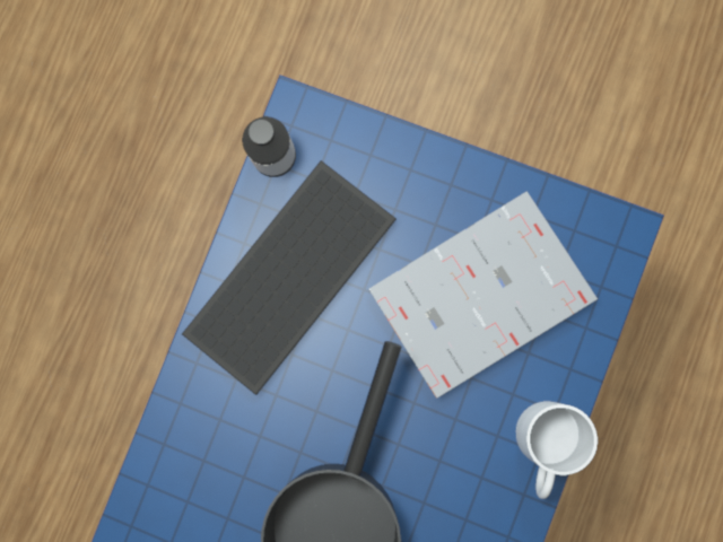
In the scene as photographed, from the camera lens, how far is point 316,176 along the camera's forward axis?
124.0 cm

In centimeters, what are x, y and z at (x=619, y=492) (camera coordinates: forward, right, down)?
(197.8, 54.6, 47.0)

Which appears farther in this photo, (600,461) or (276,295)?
(600,461)

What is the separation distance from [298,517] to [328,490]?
0.172 ft

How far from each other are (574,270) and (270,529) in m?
0.516

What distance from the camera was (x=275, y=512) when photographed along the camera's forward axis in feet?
3.930

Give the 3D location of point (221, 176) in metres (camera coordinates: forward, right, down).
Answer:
(2.066, -0.314, -0.212)

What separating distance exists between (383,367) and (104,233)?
114.5cm

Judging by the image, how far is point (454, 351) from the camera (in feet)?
3.968

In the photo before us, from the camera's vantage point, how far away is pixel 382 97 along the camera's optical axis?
2075 mm

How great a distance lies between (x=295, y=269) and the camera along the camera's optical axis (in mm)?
1229

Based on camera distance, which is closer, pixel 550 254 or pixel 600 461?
pixel 550 254

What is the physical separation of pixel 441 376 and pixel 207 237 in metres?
0.982

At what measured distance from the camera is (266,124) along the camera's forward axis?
1.128 metres

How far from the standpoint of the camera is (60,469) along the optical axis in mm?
2012

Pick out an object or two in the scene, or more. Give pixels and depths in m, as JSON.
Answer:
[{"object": "bottle", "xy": [269, 146], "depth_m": 1.145}, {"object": "keyboard", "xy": [288, 277], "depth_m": 1.231}, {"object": "mug", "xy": [555, 440], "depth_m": 1.211}, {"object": "book", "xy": [482, 294], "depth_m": 1.216}]

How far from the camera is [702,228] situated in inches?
79.86
